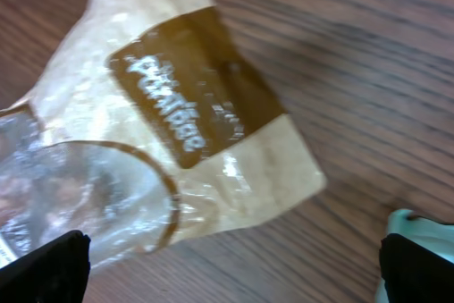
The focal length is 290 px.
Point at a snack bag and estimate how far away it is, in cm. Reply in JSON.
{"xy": [147, 154], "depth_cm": 14.9}
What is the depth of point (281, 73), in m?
0.15
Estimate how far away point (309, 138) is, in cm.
15.2
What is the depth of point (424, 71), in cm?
13.6
